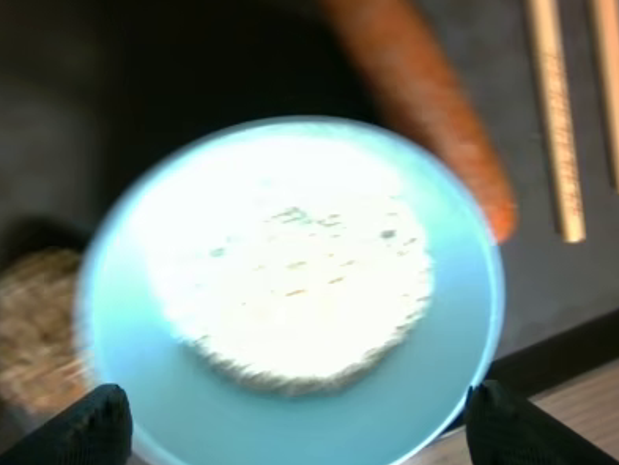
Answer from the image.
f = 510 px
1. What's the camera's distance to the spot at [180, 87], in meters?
0.165 m
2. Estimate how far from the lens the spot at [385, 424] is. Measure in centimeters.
17.4 cm
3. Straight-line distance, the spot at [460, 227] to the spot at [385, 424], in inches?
2.8 in
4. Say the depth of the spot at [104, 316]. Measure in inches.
5.6 in
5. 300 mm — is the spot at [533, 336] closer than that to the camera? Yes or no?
yes
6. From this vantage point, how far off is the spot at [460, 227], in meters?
0.156 m
